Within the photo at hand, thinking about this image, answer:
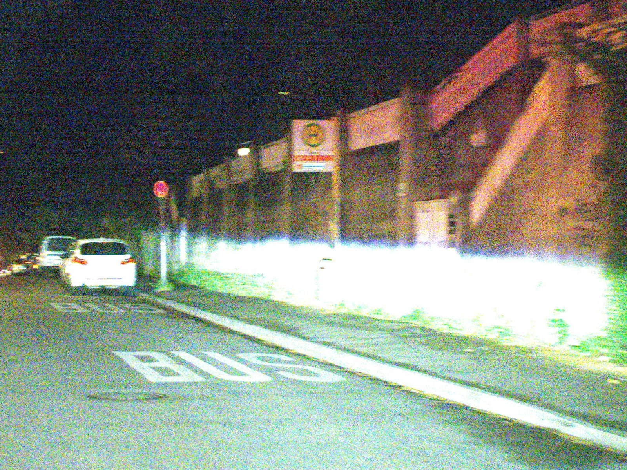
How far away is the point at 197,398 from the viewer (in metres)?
12.5

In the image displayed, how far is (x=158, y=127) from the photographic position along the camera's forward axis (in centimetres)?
5381

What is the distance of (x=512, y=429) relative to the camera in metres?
10.5

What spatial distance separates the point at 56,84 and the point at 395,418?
52.2m

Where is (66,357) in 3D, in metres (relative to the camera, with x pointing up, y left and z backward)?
(-1.49, 3.01, -16.36)

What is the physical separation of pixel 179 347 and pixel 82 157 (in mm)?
51355

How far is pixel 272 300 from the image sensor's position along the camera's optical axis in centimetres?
2705

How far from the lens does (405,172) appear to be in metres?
21.4

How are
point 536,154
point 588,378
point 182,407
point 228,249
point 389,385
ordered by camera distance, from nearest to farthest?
point 182,407 < point 588,378 < point 389,385 < point 536,154 < point 228,249

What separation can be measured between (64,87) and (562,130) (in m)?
46.7

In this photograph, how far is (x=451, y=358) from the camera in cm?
1511

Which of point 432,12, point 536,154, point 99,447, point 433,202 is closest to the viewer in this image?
point 99,447

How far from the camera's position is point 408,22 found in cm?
2252

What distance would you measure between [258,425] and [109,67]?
51.3m

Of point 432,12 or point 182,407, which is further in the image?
point 432,12

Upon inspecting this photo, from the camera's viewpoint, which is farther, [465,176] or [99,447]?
[465,176]

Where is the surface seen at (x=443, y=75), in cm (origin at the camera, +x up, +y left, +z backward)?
(272, -223, -2301)

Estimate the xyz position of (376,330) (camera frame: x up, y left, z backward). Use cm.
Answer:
(-134, -88, -1895)

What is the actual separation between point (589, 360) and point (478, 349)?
5.93ft

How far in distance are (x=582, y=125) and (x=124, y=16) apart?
159ft

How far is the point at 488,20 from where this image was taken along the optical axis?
72.0ft

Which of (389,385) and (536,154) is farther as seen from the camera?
(536,154)

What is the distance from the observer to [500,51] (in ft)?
69.3
